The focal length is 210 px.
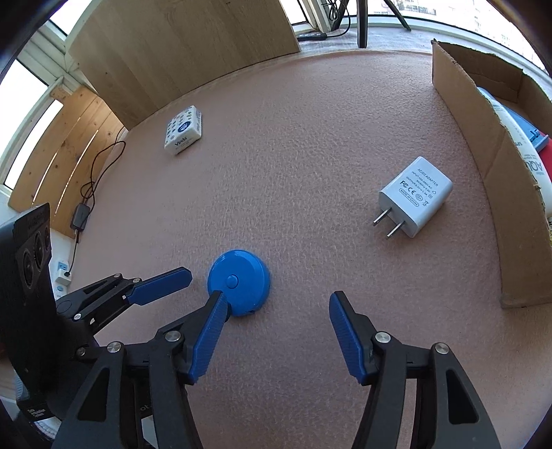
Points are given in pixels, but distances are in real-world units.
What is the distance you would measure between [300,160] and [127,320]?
27.6 centimetres

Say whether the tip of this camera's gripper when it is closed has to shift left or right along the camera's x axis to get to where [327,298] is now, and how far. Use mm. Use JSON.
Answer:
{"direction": "right", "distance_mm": 33}

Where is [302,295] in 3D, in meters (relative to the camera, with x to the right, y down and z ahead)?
(0.018, 0.038, 0.143)

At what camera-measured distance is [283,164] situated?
0.616ft

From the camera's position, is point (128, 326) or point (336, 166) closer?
point (336, 166)

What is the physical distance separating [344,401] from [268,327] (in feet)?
0.25

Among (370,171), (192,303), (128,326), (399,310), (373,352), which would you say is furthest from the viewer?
(128,326)

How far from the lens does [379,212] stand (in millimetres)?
141

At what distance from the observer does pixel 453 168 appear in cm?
12.4

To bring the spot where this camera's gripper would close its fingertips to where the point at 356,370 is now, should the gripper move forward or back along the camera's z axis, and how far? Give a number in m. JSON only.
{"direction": "back", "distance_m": 0.064}

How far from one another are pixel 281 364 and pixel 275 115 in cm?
24.7

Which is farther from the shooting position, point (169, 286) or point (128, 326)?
point (128, 326)

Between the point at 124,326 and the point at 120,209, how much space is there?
205 millimetres

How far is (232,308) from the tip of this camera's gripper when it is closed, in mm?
41

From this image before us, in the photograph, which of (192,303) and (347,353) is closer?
(347,353)

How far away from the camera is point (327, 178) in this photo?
166 millimetres

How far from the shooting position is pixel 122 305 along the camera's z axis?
0.426 feet

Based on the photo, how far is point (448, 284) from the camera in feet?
0.35

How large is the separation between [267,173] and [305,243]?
0.08m

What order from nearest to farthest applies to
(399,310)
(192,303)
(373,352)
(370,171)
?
(373,352) < (399,310) < (370,171) < (192,303)

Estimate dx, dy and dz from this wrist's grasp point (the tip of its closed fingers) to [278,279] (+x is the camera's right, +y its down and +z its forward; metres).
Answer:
(0.000, -0.008, 0.025)

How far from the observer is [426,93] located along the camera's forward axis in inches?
6.03

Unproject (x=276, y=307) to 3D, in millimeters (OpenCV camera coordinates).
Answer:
(-1, 48, 147)

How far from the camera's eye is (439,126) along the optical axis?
0.455 ft

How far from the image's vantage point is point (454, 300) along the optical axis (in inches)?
3.94

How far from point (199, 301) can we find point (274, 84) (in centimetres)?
29.5

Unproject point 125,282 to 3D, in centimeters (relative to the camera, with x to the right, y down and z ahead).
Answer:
(-12.6, 3.5, 14.3)
